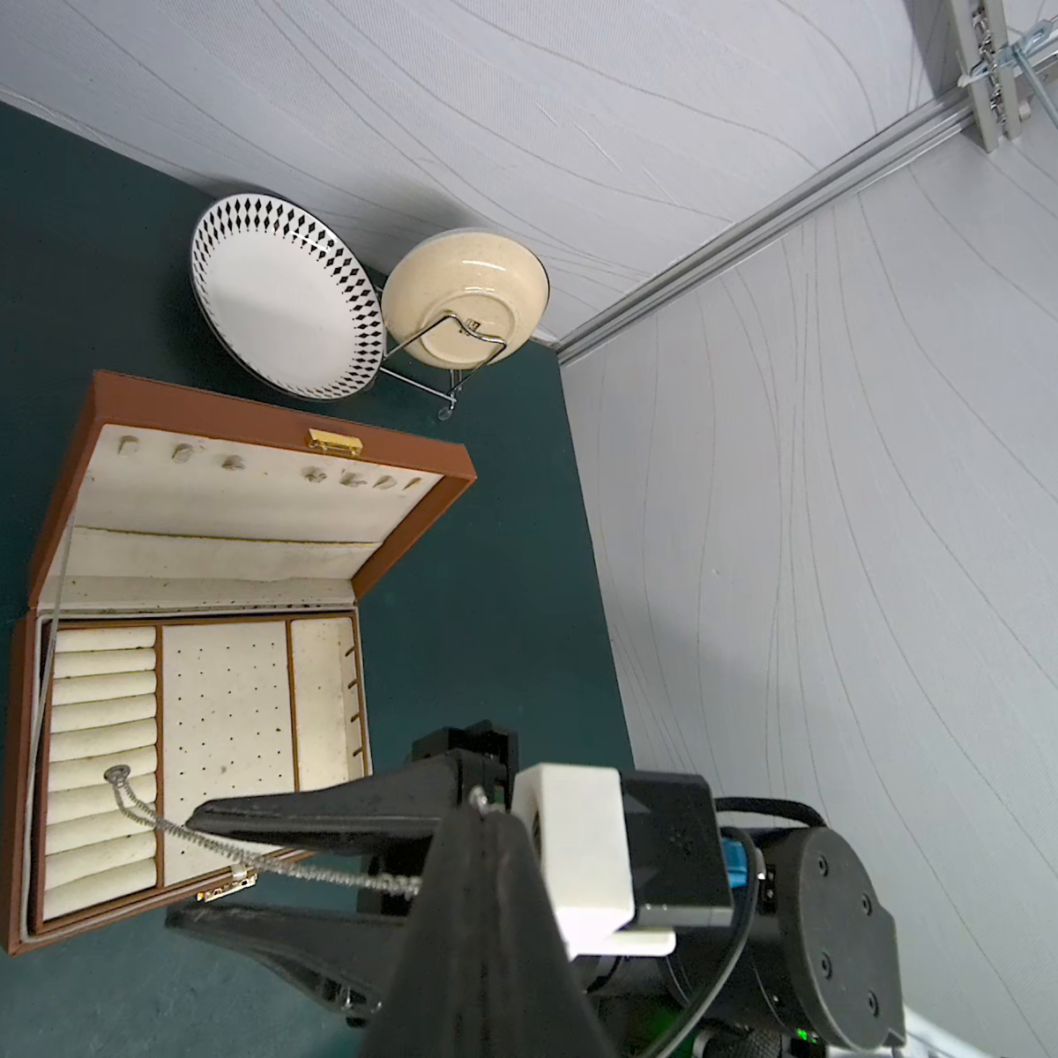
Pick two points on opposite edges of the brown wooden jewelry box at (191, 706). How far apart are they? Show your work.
Physical span ≈ 28.9 cm
Endpoints: (122, 917), (289, 410)
Span in pixels = √((289 - 122)² + (917 - 410)²) = 534 px
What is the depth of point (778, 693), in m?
0.724
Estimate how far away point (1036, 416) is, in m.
0.573
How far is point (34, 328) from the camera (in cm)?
44.6
